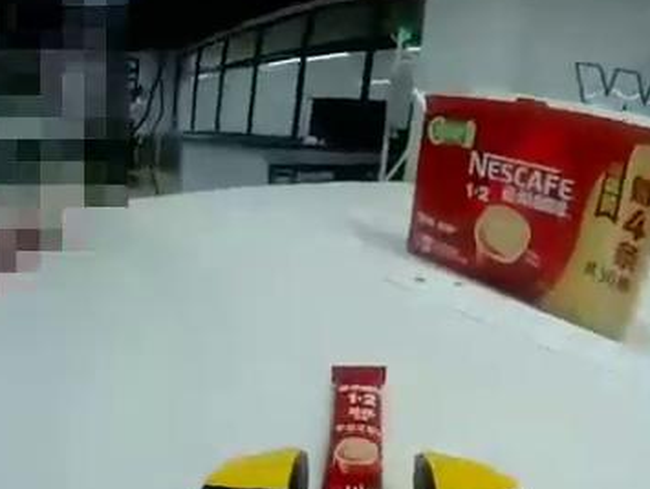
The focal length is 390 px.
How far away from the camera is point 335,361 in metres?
0.209

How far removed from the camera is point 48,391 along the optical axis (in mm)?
151

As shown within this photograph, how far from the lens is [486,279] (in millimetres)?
331

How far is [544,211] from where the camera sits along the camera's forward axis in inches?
10.95

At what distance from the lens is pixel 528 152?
28.4cm

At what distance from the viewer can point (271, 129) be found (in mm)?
4878

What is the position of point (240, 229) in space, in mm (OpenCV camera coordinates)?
(-100, -18, 455)

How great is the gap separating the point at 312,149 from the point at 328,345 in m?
2.179

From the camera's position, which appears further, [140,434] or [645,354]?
[645,354]

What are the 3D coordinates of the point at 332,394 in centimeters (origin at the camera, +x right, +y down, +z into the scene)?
(0.3, 7.3, 18.0)

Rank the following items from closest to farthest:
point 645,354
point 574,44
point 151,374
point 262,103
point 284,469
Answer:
1. point 284,469
2. point 151,374
3. point 645,354
4. point 574,44
5. point 262,103

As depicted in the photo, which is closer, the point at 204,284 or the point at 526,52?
the point at 204,284

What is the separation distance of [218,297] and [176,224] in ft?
0.735

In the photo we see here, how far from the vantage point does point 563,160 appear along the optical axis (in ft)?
0.850

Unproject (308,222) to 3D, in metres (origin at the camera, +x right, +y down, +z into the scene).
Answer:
(-0.022, -0.028, 0.506)

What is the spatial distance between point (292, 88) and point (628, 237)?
4.764 metres

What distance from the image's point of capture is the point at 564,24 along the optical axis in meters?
1.889

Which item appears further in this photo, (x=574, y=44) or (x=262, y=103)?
(x=262, y=103)

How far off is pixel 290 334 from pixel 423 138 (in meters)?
0.248

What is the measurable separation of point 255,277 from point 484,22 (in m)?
2.577

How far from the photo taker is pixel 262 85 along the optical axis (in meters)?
4.909

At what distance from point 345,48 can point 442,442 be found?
432.5cm

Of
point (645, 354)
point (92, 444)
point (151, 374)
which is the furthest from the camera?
point (645, 354)
